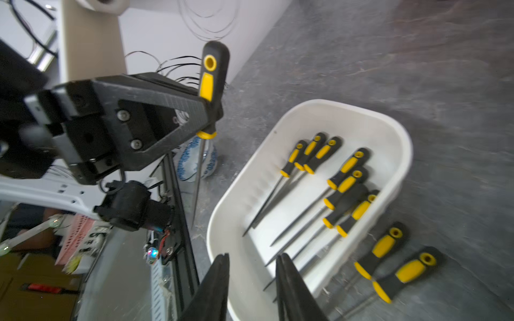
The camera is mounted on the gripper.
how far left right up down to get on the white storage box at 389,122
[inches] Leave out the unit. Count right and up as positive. (5.1, 1.6)
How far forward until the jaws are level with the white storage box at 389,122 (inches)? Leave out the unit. 4.2
